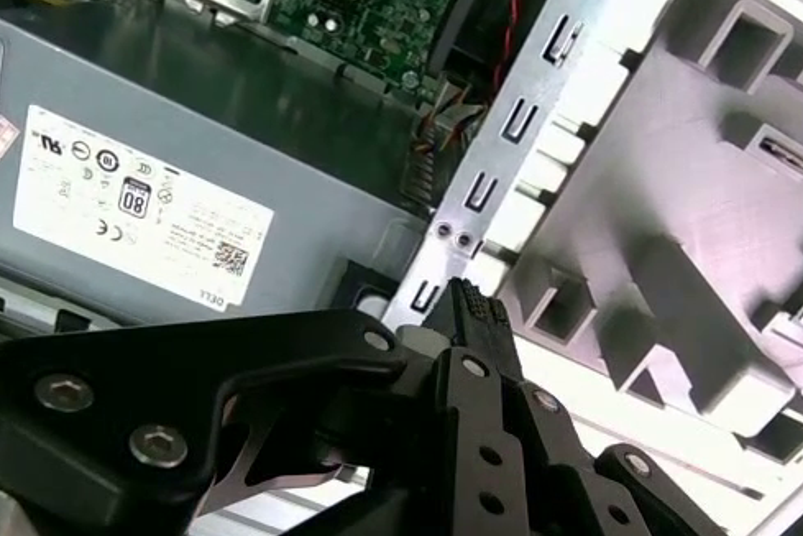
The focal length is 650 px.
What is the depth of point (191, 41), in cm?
25.2
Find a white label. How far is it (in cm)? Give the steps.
Location: (100, 199)
Opposite edges: (22, 166), (256, 261)
Size in pixels = √((256 - 22)² + (261 - 166)²) = 253 px
True size ≈ 7.7 cm
Distance = focal length × true size / size in pixels = 650 × 7.7 / 253 = 19.8 cm
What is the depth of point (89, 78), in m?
0.188
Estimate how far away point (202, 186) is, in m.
0.204
